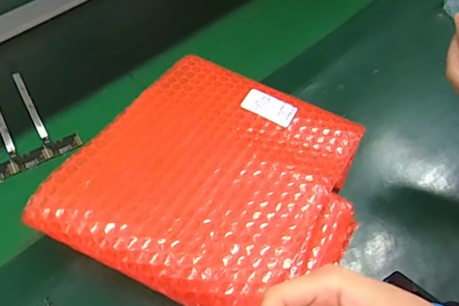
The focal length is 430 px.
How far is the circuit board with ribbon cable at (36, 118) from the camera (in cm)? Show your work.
Edges: (18, 72), (55, 156)
Real span ≈ 10.8 cm
Apparent span = √((55 − 18)² + (156 − 72)²) = 92 px
Distance = focal length × real span / apparent span = 430 × 10.8 / 92 = 50.5 cm
